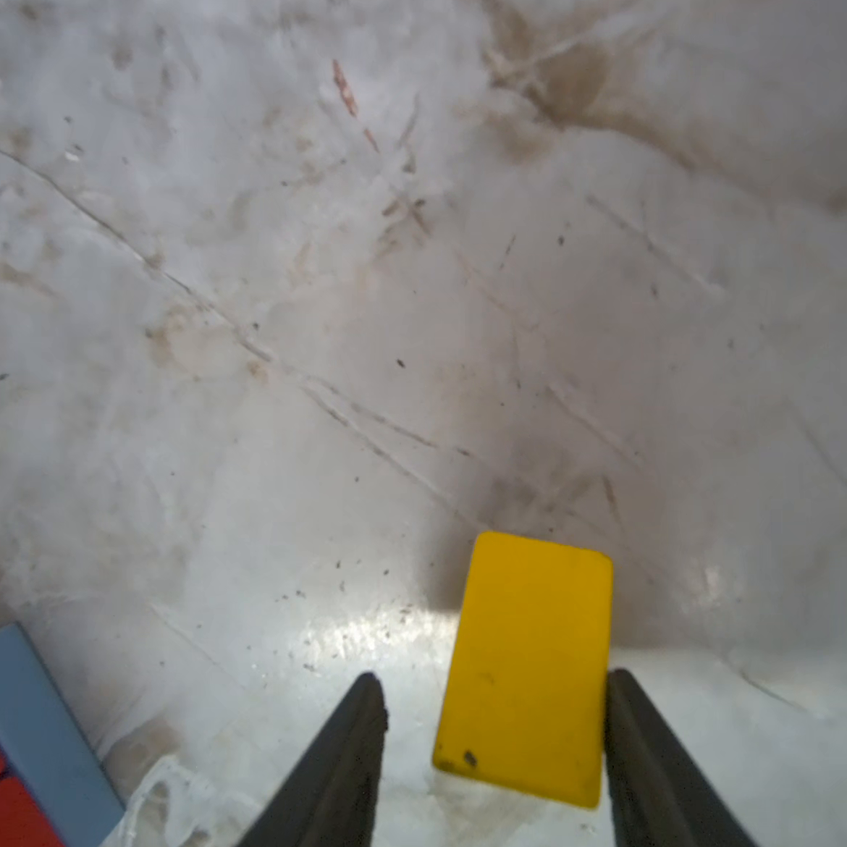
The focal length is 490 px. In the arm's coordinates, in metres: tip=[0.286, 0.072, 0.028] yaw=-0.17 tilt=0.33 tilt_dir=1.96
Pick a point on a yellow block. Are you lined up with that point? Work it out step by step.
Yellow block: pixel (526, 681)
Spot straight below the gripper: (488, 697)
Offset right in the image: about 0.007 m
Offset up in the image: about 0.007 m
Image right, in the arm's axes = (cos(yaw), sin(yaw)) = (cos(-0.17), sin(-0.17)) = (0.986, -0.169)
Image up, in the arm's axes = (-sin(yaw), cos(yaw)) = (0.169, 0.986)
Move = offset right * image right + offset up * image up = 0.007 * (0.986, -0.169) + 0.007 * (0.169, 0.986) = (0.008, 0.006) m
Goal = tip + move = (0.286, 0.072) + (0.008, 0.006) = (0.294, 0.078) m
Distance to move = sqrt(0.008^2 + 0.006^2) = 0.010 m
Lined up (within 0.02 m)? 0.010 < 0.02, so yes
